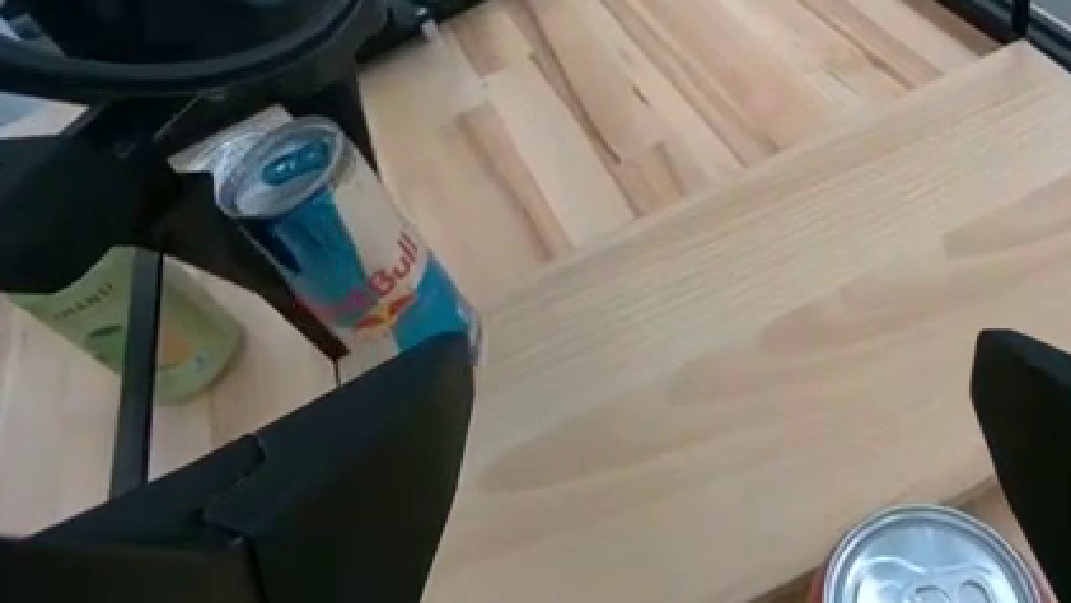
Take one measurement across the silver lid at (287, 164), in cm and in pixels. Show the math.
Real size: about 5.0 cm
Endpoints: (227, 210), (337, 127)
Size in the image = sqrt((337 - 227)^2 + (210 - 127)^2) = 138 px
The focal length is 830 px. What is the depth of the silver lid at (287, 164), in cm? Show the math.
Distance from the camera = focal length * real size / size in the image = 830 * 5.0 / 138 = 30.1 cm
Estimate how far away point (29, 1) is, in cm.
23.5
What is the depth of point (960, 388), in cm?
33.2
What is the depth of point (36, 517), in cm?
45.4
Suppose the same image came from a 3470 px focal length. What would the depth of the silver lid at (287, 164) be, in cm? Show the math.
Distance from the camera = focal length * real size / size in the image = 3470 * 5.0 / 138 = 125.7 cm
